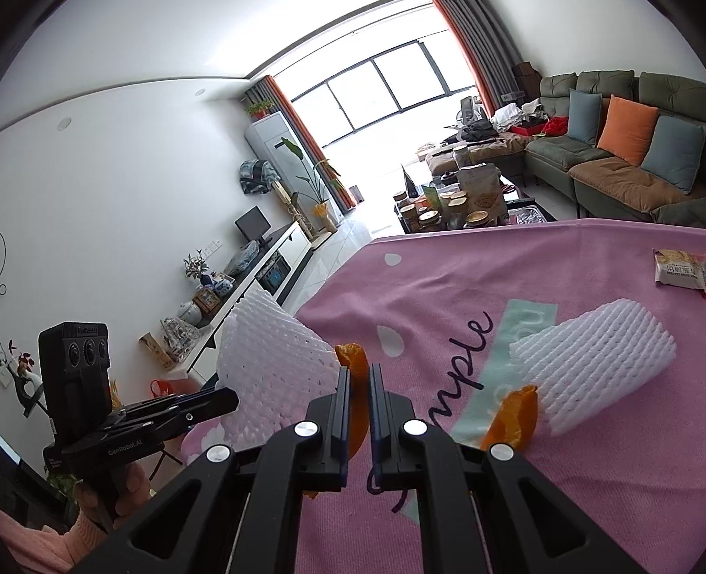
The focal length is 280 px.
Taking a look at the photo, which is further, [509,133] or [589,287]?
[509,133]

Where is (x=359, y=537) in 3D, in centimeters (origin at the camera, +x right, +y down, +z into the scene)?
(0.3, 14.7, 11.8)

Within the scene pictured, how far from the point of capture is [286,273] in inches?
98.76

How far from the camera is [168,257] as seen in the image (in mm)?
1826

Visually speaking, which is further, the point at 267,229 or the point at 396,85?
the point at 396,85

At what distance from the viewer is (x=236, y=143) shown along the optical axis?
113.68 inches

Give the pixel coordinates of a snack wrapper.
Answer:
[680,268]

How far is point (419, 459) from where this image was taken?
2.59 inches

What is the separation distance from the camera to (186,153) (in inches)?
85.40

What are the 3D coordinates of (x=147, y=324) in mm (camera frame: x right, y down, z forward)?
(-1401, 228, 1540)

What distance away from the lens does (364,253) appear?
1.431ft

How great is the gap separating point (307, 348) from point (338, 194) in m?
3.617

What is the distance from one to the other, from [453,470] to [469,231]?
32.7 cm

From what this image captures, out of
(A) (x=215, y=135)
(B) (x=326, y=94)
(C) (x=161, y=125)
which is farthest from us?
(B) (x=326, y=94)

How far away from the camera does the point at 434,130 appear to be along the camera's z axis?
3965 mm

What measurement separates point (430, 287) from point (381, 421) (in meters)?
0.217

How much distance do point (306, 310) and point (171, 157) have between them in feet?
8.579

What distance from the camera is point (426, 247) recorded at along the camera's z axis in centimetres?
35.8
